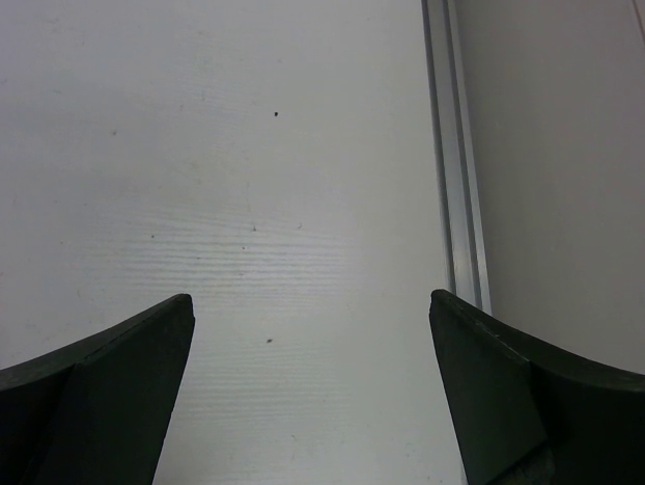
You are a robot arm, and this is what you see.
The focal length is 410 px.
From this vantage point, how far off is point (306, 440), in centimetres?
Point (306, 440) sits about 29.7 cm away.
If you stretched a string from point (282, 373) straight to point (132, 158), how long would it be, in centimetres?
Best guess: 19.4 cm.
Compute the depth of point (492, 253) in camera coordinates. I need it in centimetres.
About 42.5 cm.
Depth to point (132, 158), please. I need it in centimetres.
I'd say 30.2 cm.
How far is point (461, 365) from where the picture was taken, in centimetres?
Depth: 11.4 cm.
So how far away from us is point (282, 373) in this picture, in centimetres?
Estimated at 30.3 cm.
